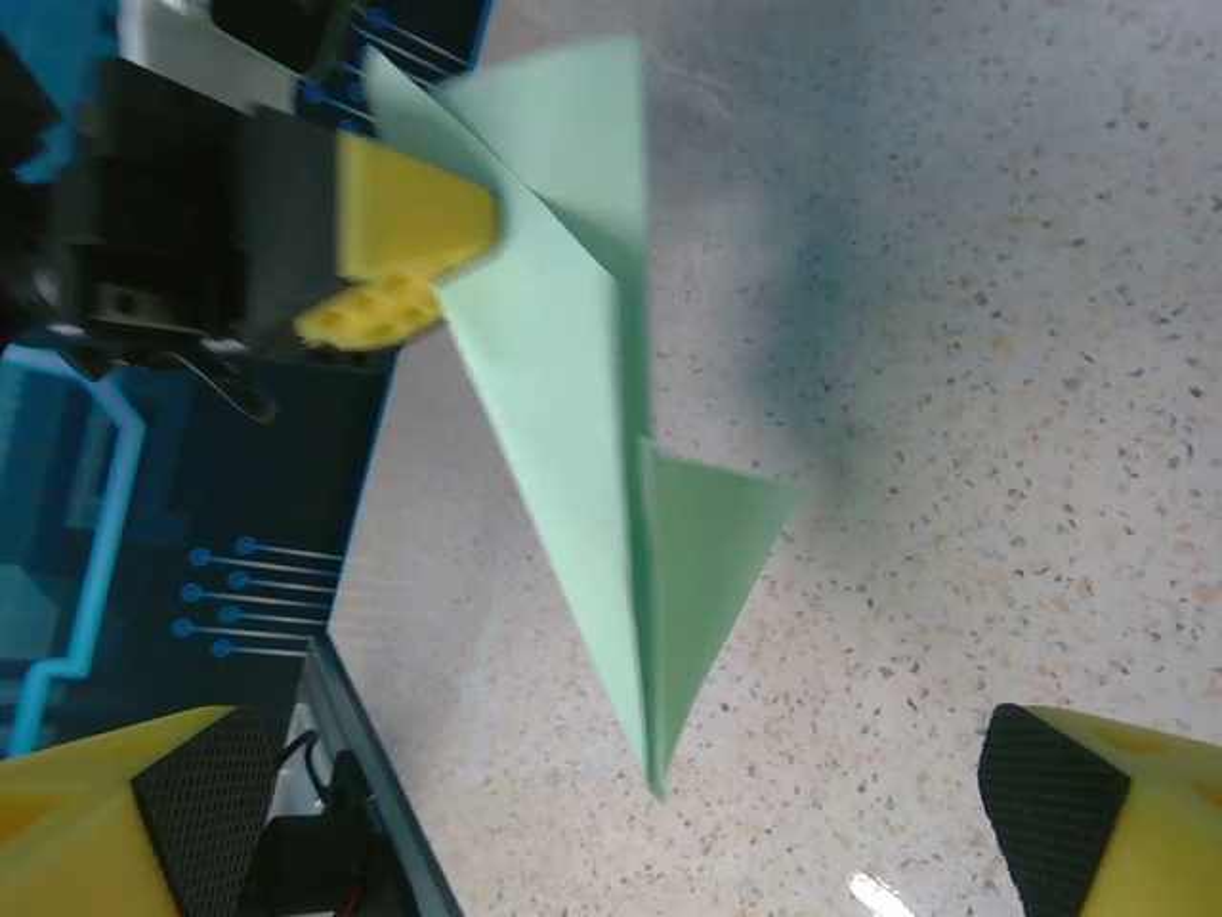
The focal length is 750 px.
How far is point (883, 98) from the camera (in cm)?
26.8
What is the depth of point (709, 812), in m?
0.269
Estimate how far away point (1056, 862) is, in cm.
7.8
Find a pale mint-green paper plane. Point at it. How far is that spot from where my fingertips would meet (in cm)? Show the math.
Where the fingertips would meet: at (624, 744), depth ≈ 9.3 cm
Pale mint-green paper plane: at (655, 539), depth ≈ 18.1 cm
Forward = object depth - fingertip depth = 18.1 - 9.3 = 8.8 cm
Right of the fingertips ≈ 0.9 cm
Down from the fingertips ≈ -1.7 cm
Distance = √(forward² + right² + down²) = √(8.8² + 0.9² + (-1.7)²) = 9.0 cm
